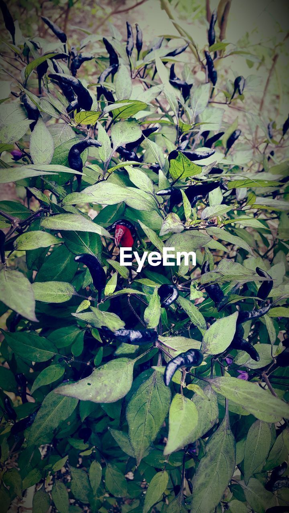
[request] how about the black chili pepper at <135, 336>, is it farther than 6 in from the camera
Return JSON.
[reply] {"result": true}
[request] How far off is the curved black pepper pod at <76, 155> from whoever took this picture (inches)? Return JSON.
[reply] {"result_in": 11.6}
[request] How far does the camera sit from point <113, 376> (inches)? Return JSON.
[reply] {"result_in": 10.5}
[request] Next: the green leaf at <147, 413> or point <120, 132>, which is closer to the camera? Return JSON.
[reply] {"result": "green leaf at <147, 413>"}
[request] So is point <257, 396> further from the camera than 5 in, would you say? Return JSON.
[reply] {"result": true}
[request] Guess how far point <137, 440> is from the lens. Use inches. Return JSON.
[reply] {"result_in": 10.8}
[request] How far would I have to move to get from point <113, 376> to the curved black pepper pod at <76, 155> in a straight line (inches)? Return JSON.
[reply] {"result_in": 6.9}
